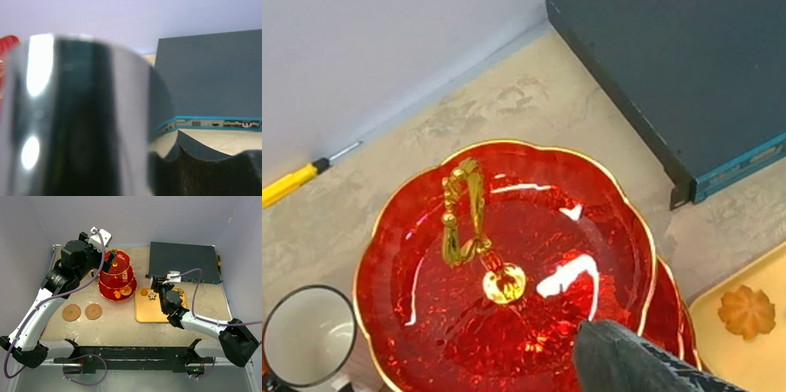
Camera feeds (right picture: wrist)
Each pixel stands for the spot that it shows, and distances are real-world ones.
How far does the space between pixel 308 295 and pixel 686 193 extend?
13.78 inches

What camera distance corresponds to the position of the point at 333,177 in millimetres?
672

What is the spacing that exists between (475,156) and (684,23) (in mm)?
364

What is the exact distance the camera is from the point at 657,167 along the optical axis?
23.98 inches

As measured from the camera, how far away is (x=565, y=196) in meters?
0.342

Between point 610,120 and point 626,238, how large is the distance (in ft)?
1.116

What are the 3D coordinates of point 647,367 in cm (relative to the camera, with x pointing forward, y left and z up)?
(11.1, -2.2, -3.1)

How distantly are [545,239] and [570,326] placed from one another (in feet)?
0.167

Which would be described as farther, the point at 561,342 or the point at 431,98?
the point at 431,98

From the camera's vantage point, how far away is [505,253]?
0.335 metres

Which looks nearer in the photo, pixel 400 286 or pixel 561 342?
pixel 561 342

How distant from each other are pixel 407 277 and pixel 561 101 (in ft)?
1.226

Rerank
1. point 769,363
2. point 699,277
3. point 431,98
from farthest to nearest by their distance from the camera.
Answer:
point 431,98 → point 699,277 → point 769,363

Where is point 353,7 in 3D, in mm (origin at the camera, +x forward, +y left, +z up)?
(599, 172, 189)

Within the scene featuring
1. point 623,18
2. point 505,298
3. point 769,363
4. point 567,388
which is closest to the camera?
point 567,388

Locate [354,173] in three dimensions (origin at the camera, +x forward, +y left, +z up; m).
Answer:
(0.669, 0.193, 0.025)

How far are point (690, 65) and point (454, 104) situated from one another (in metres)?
0.251

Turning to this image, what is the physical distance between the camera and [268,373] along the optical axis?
48.7cm

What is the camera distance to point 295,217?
655 mm

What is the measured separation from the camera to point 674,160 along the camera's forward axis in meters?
0.571

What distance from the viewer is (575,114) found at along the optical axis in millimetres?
655

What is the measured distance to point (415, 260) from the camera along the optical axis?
1.127 ft
